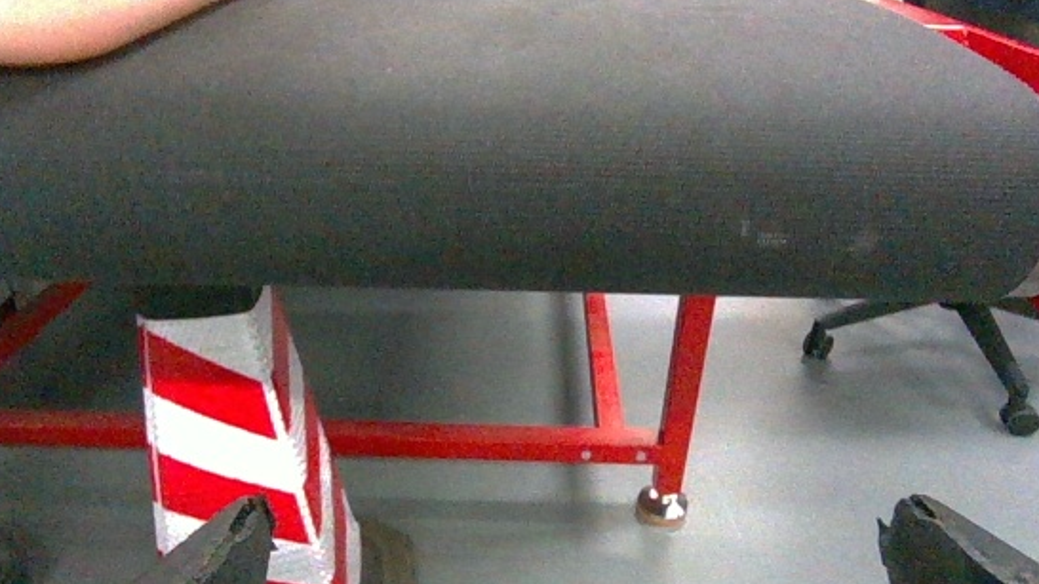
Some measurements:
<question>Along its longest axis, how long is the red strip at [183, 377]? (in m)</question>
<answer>About 0.130m</answer>
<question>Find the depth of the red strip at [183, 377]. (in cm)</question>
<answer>About 73.6cm</answer>
